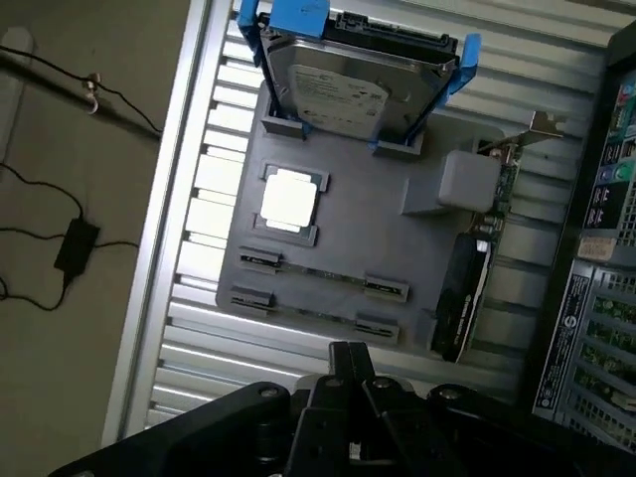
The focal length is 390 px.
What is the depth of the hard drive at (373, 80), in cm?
21.8
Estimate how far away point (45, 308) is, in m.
1.24
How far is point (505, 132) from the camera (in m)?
0.34
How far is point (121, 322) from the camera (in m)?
1.23
